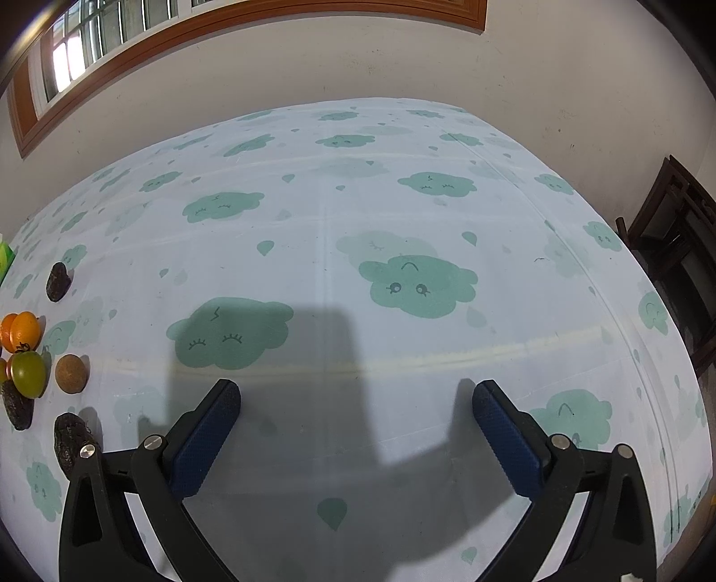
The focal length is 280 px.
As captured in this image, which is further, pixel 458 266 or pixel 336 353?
pixel 458 266

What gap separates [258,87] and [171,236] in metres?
0.565

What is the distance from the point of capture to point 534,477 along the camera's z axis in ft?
0.176

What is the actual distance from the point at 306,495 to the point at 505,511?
8.2cm

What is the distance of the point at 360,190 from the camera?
20.5 cm

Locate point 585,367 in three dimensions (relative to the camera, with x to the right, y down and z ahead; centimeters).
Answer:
(13.0, 3.6, 11.3)

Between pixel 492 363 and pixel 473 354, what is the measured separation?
0.011 metres

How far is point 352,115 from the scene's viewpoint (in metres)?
0.345

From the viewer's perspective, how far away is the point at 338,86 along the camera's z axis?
1.698 feet

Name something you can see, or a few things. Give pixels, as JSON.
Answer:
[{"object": "brown round fruit", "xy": [71, 374]}, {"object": "green tomato", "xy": [27, 374]}]

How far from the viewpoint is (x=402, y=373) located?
0.118 meters

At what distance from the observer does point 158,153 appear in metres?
0.324

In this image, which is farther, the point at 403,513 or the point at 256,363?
the point at 256,363

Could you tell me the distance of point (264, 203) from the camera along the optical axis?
198 millimetres

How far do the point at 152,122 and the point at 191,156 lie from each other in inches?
18.23

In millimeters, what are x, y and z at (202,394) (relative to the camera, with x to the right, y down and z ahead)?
(-72, 42, 110)

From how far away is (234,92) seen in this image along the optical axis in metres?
0.474

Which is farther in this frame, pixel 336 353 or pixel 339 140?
pixel 339 140
